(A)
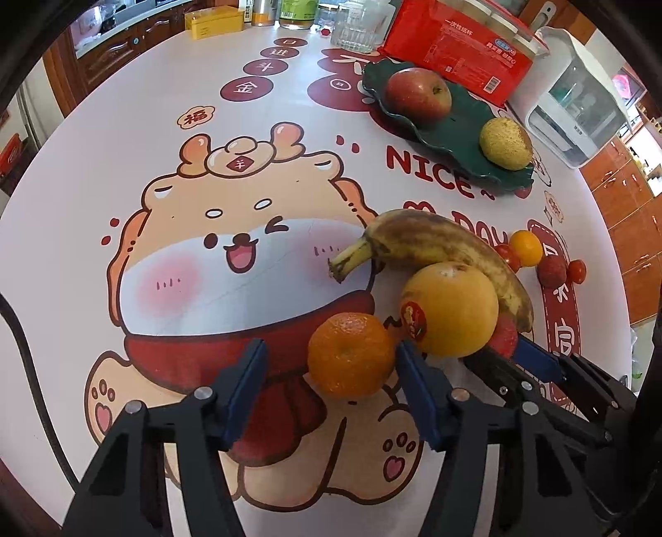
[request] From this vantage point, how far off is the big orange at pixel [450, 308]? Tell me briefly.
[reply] Approximately 10.8 cm.
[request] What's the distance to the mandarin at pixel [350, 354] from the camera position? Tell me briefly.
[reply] 10.2 cm from the camera.
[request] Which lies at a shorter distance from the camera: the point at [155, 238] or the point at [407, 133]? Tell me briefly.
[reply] Pretty sure it's the point at [155, 238].
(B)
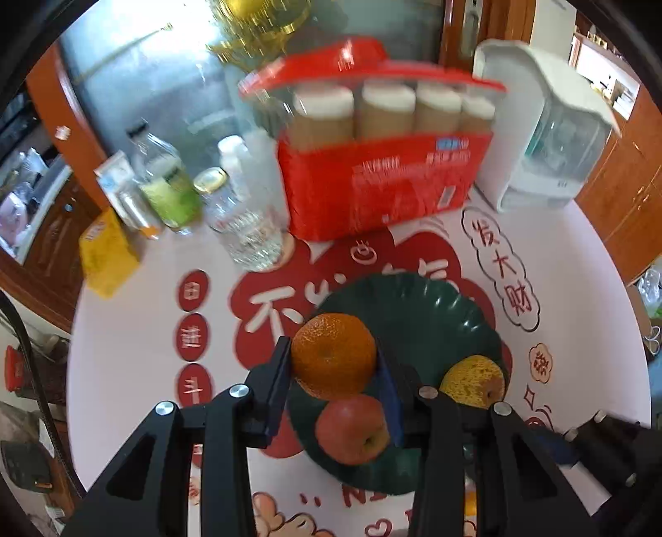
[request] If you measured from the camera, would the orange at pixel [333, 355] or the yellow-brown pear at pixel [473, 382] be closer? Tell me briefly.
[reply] It looks like the orange is nearer.
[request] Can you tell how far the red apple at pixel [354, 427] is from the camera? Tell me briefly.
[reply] Estimated at 17.7 cm.
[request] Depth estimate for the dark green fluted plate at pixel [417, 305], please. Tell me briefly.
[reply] I'd say 27.7 cm.
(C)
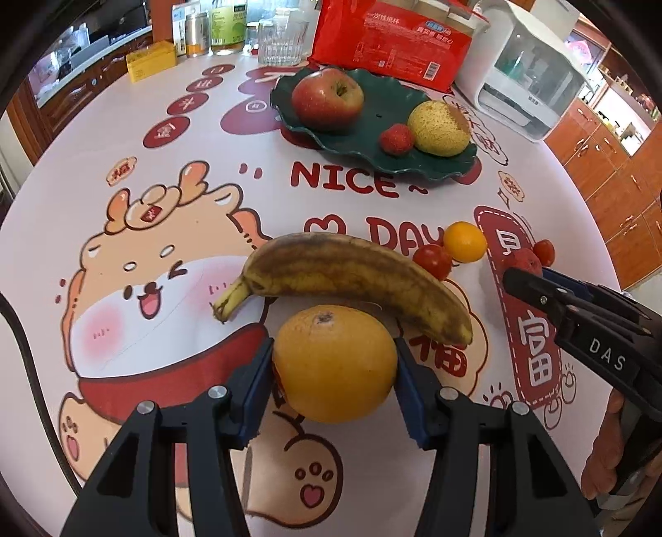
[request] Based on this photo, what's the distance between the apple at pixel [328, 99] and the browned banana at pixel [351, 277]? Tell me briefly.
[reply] That's roughly 15.9 cm.
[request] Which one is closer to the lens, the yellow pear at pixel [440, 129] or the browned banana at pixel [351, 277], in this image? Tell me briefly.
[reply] It looks like the browned banana is nearer.
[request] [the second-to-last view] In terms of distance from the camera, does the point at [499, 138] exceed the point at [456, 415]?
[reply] yes
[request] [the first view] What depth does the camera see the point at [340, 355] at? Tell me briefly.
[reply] Somewhere near 10.2 cm.
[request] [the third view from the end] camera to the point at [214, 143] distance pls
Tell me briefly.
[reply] I'd say 16.5 cm.
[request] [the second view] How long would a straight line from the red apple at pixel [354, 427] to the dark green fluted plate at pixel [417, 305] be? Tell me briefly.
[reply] I'd say 15.6 cm.
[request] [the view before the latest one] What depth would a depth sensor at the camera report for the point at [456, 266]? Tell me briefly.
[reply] The camera is 31.9 cm from the point at [456, 266].
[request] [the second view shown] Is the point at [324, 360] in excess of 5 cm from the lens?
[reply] yes
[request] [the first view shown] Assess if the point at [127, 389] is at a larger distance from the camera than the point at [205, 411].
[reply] yes
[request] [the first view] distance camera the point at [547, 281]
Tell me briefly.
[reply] The camera is 17.9 cm from the point at [547, 281].
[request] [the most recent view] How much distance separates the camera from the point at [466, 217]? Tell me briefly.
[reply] Looks like 21.5 cm.
